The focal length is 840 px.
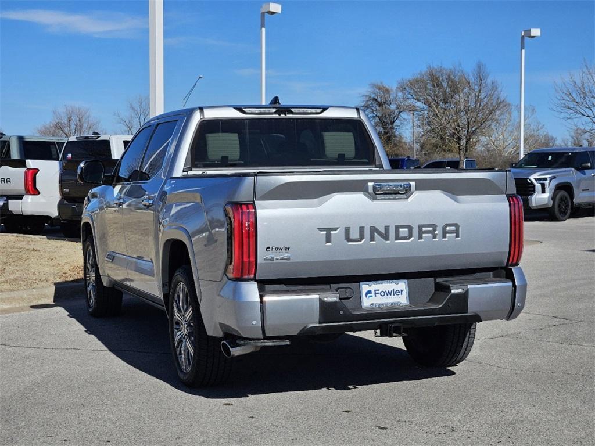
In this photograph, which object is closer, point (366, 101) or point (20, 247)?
point (20, 247)

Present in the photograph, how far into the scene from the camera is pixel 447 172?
223 inches

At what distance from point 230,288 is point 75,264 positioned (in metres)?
7.48

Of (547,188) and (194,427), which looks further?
(547,188)

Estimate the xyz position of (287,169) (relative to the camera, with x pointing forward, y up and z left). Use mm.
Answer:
(7117, 453, 87)

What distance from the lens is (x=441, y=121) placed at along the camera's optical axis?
47875 millimetres

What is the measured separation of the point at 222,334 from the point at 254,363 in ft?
4.95

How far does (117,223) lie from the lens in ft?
26.0

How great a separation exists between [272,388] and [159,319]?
3.29 metres

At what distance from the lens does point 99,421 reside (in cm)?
521

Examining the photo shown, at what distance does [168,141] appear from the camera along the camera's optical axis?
23.3 ft

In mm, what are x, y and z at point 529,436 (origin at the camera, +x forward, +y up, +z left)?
(4844, -1241, -1342)

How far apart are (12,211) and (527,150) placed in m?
62.3

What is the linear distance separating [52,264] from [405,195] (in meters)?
7.74

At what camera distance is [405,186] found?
5508mm

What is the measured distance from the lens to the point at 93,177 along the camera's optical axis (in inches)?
332

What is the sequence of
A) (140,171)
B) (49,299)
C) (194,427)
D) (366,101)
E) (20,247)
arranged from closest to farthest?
(194,427)
(140,171)
(49,299)
(20,247)
(366,101)

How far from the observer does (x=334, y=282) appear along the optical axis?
17.8ft

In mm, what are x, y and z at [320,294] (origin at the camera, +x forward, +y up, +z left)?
(5270, -449, -145)

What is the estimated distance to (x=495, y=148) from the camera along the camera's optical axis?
216 feet

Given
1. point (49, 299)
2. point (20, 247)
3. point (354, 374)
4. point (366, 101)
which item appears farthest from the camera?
point (366, 101)

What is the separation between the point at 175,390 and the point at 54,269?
6.11 metres
